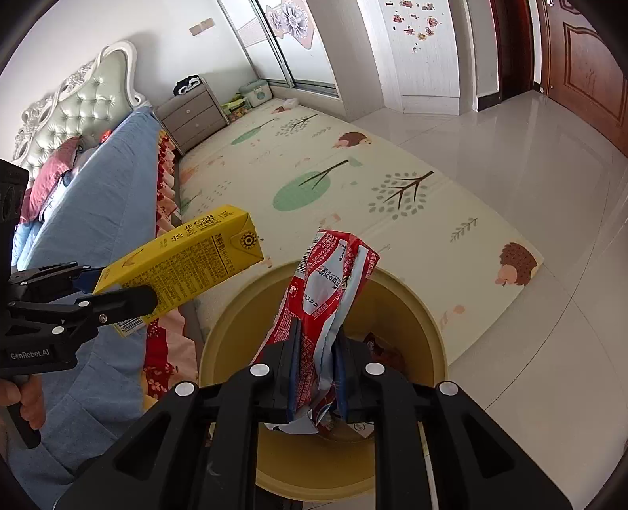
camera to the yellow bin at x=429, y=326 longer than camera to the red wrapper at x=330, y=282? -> yes
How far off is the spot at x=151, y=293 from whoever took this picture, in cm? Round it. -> around 12 centimetres
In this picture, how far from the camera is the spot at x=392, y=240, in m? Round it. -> around 0.60 metres
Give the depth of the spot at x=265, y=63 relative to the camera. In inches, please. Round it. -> around 52 inches
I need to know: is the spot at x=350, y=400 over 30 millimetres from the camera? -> yes
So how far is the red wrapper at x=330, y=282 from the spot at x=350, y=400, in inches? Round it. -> around 2 inches
